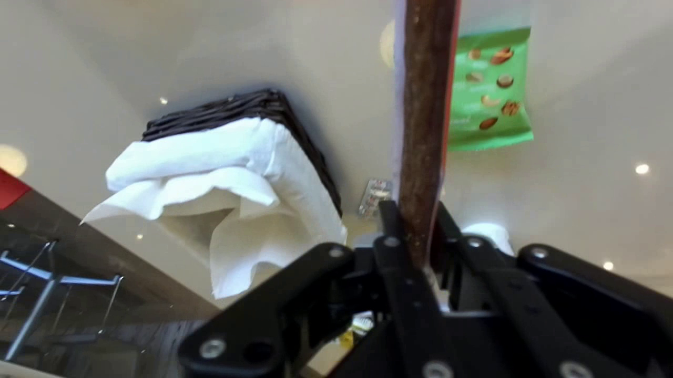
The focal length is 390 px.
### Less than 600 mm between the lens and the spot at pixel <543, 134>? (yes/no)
Yes

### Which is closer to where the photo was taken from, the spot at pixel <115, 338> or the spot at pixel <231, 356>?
The spot at pixel <231, 356>

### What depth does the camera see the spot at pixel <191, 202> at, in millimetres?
294 mm

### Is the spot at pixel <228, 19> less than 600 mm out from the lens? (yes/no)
Yes

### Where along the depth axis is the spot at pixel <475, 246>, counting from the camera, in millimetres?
126 mm

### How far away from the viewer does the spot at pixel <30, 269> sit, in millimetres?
2528 mm

